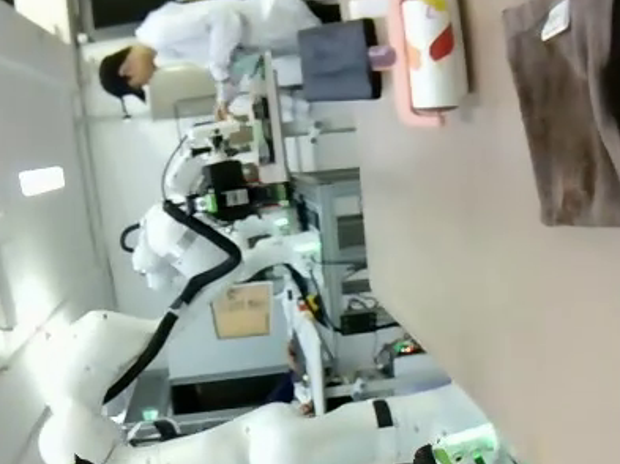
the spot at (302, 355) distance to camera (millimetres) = 2774
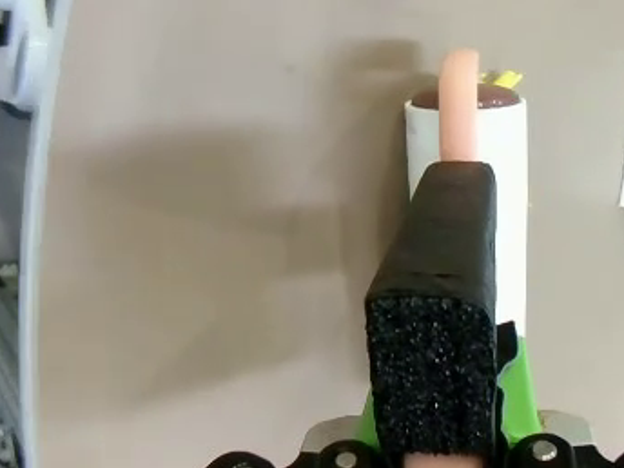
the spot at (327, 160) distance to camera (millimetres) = 232
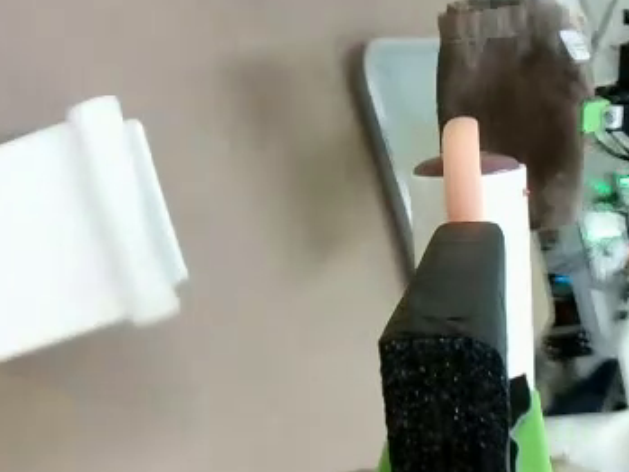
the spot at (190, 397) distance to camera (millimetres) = 423
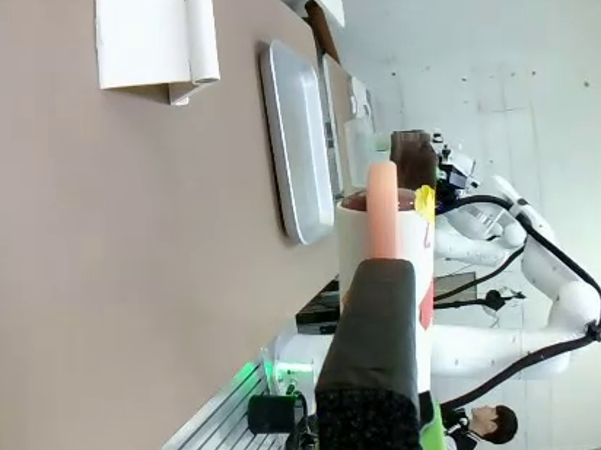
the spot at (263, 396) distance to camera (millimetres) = 1008
